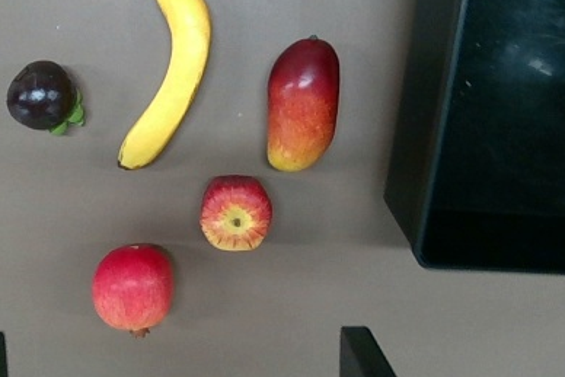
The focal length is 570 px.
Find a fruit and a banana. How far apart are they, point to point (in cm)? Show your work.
Fruit: at (303, 85), depth ≈ 47.6 cm
Banana: at (184, 6), depth ≈ 49.0 cm
Offset across the image ≈ 12.3 cm
Depth offset = 49.0 − 47.6 = 1.4 cm
Straight-line distance = √(offset across the image² + depth offset²) = √(12.3² + 1.4²) = 12.4 cm
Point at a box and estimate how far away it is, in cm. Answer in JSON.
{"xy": [533, 157], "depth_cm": 53.9}
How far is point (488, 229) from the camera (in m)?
0.503
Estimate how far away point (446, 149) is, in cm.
54.0
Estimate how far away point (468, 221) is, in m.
0.517
